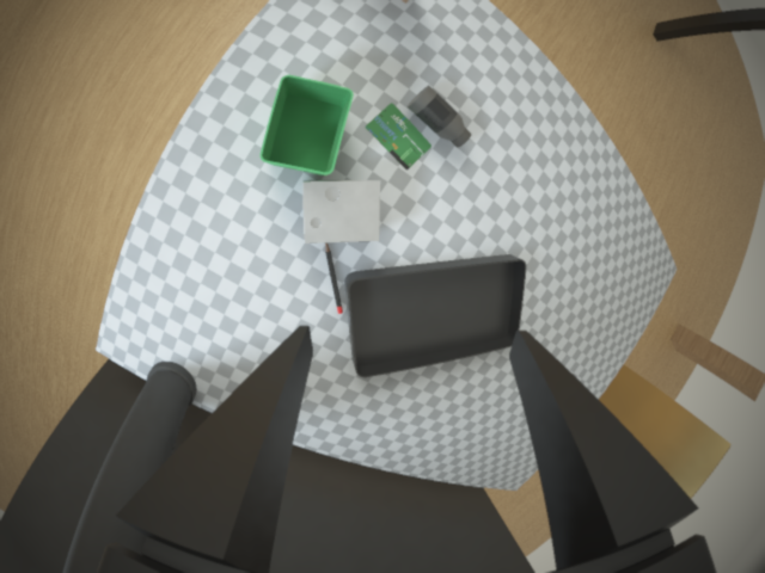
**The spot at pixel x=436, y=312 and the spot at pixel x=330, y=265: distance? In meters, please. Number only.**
0.189

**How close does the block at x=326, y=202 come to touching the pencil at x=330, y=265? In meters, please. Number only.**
0.006

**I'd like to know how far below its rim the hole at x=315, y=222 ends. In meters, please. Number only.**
0.004

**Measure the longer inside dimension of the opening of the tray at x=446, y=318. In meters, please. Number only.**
0.287

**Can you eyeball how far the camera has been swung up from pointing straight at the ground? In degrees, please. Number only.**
24

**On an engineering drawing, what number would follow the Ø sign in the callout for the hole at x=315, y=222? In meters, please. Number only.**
0.013

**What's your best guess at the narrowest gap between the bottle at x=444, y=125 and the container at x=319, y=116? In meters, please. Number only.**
0.082

